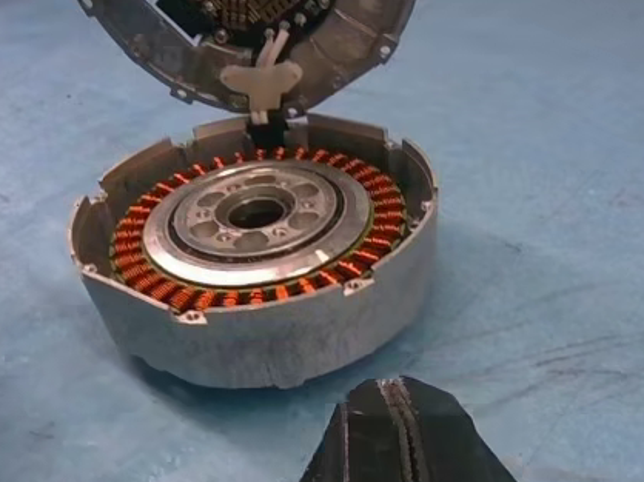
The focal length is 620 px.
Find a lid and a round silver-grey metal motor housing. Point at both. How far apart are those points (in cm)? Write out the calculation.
Lid: at (258, 37), depth ≈ 18.0 cm
Round silver-grey metal motor housing: at (279, 344), depth ≈ 13.7 cm
Offset in the image plane ≈ 9.0 cm
Depth offset = 18.0 - 13.7 = 4.3 cm
Distance = √(offset in the image plane² + depth offset²) = √(9.0² + 4.3²) = 10.0 cm
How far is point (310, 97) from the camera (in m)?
0.190
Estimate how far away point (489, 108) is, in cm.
26.3
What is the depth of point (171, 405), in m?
0.159
